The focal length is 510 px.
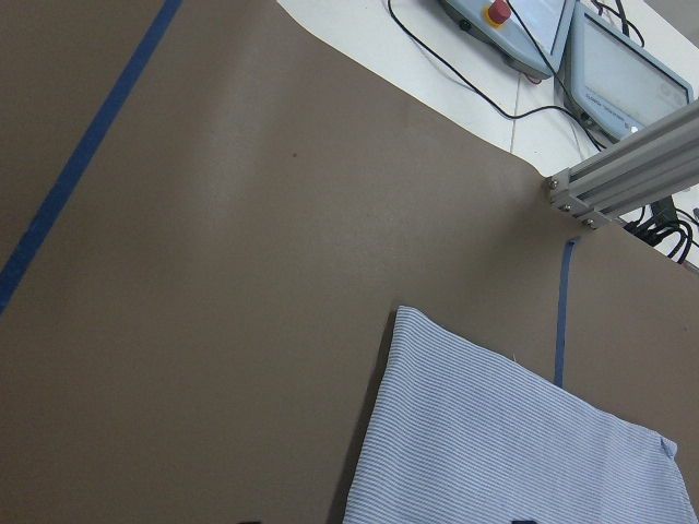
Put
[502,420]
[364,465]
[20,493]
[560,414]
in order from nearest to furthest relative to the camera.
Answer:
[20,493], [364,465], [502,420], [560,414]

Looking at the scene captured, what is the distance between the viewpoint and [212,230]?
0.33 metres

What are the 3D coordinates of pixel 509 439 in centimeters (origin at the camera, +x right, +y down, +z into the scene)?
(12.1, 13.3, 38.7)

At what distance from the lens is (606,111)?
0.75m

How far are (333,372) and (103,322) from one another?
143 millimetres

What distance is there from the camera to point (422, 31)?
65.2cm

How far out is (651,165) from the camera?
1.382 ft

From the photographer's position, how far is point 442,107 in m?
0.63

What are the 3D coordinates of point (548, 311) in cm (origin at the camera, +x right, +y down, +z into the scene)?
(17.7, 4.2, 45.3)

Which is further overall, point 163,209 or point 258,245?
point 258,245

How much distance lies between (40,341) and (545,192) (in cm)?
43.4

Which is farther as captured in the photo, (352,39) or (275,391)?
(352,39)

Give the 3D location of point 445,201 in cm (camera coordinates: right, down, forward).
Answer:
(8.1, -5.4, 43.3)

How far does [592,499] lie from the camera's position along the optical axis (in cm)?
40.6

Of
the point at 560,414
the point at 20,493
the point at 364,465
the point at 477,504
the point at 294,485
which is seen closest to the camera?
the point at 20,493

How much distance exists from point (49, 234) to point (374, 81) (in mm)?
282

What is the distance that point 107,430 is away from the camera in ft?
0.87

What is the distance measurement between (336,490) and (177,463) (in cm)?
9.9

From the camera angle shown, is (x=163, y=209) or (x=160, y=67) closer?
(x=163, y=209)

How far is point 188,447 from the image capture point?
281 mm

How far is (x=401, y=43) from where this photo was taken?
62.6 centimetres

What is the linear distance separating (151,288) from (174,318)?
0.02 metres

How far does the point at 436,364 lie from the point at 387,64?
15.16 inches
